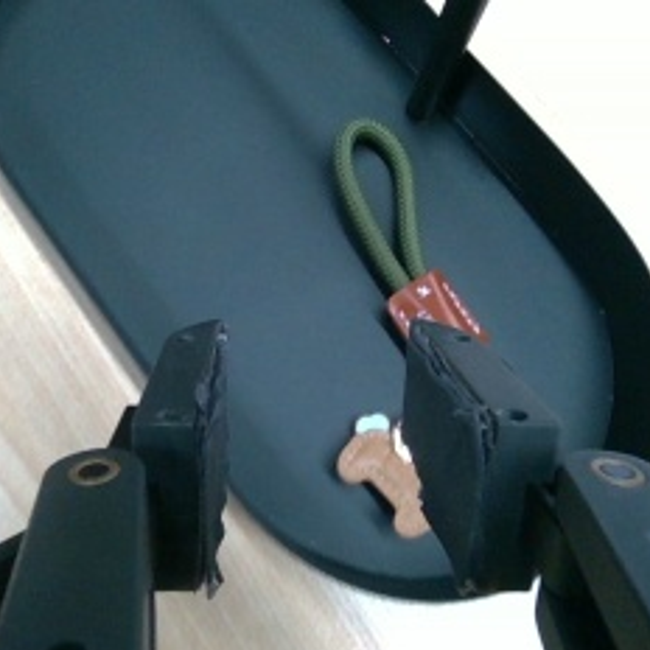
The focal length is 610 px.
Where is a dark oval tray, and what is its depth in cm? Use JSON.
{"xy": [161, 110], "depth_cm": 23.6}
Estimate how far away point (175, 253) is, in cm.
22.4
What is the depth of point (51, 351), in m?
0.216
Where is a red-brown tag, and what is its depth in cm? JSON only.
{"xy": [424, 301], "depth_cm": 21.3}
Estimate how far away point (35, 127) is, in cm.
23.4
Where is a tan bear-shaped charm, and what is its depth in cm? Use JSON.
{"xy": [371, 463], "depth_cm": 19.9}
